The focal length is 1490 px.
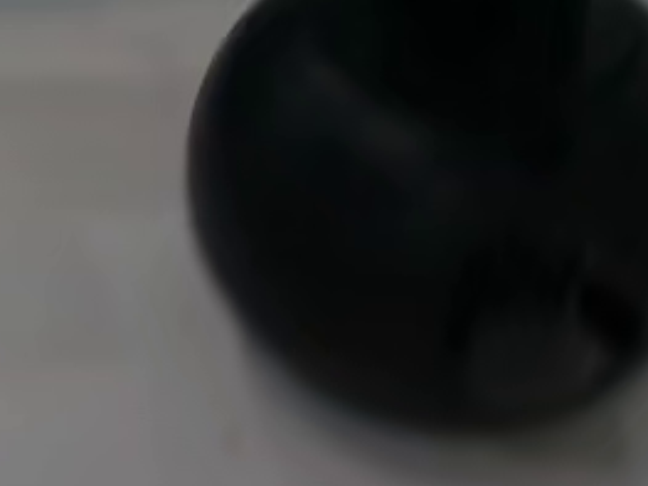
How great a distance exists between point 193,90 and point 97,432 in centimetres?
14.3

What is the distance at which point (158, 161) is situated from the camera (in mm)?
430

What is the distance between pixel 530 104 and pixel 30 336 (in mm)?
142

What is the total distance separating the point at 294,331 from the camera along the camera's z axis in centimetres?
33.0

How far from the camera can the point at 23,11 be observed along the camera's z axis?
1.602 feet

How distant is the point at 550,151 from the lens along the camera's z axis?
0.305m

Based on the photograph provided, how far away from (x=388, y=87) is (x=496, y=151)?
0.091ft

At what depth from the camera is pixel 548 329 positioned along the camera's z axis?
0.275 meters

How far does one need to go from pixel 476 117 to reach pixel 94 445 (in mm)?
117

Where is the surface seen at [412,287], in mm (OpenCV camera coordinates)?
(18, 9, 308)

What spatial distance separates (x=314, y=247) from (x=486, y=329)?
44mm

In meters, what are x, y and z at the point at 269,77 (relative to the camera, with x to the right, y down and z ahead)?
(-0.012, -0.036, 0.333)

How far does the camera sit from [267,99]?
1.085ft

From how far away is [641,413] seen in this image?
35.9cm

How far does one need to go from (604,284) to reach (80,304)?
0.534 feet

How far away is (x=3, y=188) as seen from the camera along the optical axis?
1.369ft

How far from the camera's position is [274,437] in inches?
13.73

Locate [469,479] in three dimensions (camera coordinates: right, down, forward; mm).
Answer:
(33, 55, 340)
